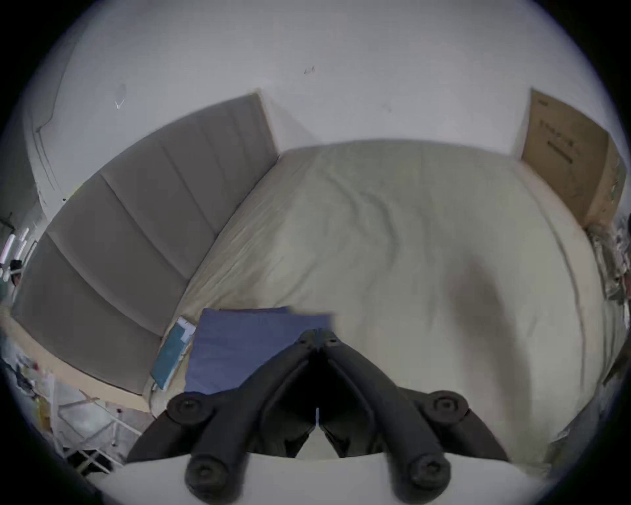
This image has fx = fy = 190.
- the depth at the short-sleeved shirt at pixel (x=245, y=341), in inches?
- About 10.5 in from the camera.
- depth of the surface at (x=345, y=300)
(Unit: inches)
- It's 11.9 in away.
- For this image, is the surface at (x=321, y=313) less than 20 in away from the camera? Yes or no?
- yes
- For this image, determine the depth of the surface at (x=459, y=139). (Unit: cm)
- Around 66.7 cm.
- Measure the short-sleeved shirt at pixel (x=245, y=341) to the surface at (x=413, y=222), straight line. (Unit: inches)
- About 16.4 in.
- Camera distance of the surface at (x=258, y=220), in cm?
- The depth is 51.1 cm.
